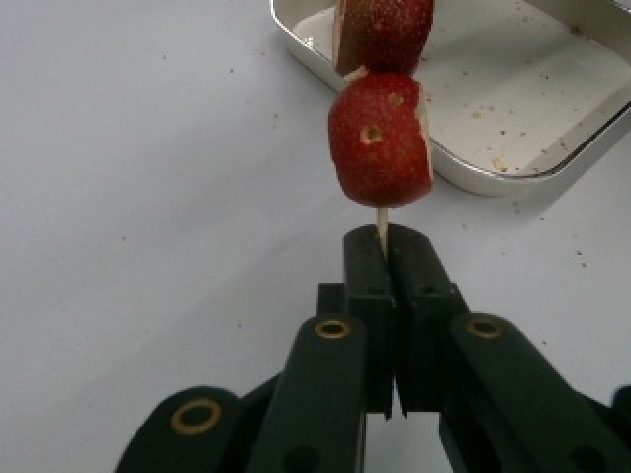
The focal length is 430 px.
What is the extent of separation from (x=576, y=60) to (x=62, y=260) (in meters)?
0.24

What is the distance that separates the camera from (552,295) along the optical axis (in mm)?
140

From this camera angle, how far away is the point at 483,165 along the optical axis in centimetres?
16.6

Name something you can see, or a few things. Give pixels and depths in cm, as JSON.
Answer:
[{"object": "skewer", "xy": [382, 228], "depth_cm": 9.5}]

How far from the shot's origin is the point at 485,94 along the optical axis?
0.621 feet

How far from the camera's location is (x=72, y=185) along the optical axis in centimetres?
15.8

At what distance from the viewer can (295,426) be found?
51 millimetres

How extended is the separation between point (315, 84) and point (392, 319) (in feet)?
0.47

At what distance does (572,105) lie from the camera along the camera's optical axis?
0.617ft

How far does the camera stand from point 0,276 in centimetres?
13.8

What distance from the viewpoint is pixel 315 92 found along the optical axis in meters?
0.19

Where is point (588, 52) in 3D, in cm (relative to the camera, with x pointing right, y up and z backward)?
(14.0, 9.4, -21.1)

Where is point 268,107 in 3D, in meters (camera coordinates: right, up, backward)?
(-0.020, 0.055, -0.183)

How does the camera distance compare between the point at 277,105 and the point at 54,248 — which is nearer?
the point at 54,248

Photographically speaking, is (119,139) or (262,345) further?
(119,139)

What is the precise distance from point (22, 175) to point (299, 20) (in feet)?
0.46

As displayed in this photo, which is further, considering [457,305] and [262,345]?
[262,345]

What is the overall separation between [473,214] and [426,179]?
8.1cm
